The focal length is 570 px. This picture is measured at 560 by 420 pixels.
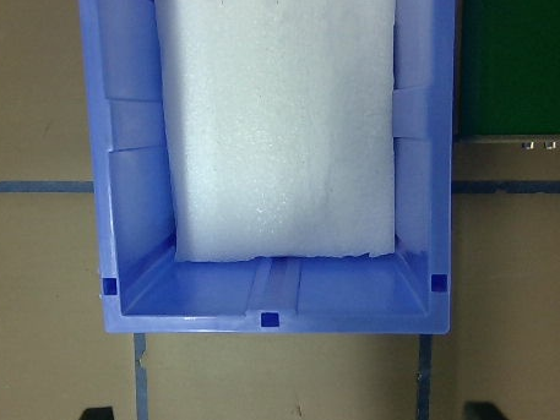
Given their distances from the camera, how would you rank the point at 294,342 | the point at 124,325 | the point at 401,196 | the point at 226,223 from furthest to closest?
the point at 294,342 → the point at 226,223 → the point at 401,196 → the point at 124,325

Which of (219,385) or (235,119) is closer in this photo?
(235,119)

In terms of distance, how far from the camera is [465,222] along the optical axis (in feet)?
1.503

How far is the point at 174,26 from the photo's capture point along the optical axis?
415mm

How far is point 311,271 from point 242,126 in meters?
0.119

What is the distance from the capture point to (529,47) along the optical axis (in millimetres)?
371

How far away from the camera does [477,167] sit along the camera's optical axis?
1.474ft

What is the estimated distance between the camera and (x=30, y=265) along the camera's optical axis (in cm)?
48.7

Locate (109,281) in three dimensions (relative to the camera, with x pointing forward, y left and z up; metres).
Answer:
(0.346, 0.105, -0.044)

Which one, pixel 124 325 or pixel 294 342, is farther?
pixel 294 342

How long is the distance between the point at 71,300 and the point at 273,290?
0.694 ft

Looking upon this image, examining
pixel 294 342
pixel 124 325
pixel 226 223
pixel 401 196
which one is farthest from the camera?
pixel 294 342

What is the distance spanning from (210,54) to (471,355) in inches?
12.61

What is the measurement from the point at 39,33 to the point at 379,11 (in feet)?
0.866

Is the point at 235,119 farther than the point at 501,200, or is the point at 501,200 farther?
the point at 501,200

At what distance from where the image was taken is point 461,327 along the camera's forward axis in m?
0.476

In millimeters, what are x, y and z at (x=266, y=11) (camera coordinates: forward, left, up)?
(411, 10, 143)

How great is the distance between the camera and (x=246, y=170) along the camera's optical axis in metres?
0.431

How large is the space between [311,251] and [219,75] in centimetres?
14.9

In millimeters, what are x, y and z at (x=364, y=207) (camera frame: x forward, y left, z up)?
(431, -63, 2)

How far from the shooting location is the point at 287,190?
433 mm

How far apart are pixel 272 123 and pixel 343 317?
16.1 centimetres

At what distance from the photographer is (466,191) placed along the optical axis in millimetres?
453
